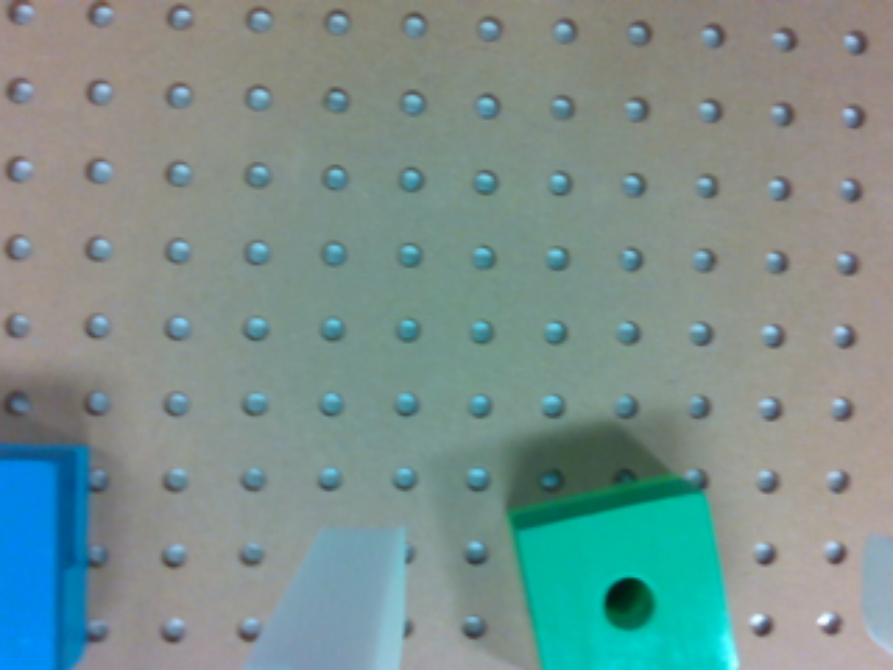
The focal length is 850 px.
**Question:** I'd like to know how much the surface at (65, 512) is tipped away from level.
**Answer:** 88°

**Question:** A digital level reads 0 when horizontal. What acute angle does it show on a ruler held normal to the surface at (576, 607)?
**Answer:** 90°

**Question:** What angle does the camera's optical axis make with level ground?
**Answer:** 86°

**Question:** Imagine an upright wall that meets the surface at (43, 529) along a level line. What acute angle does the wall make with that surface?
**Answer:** 88°

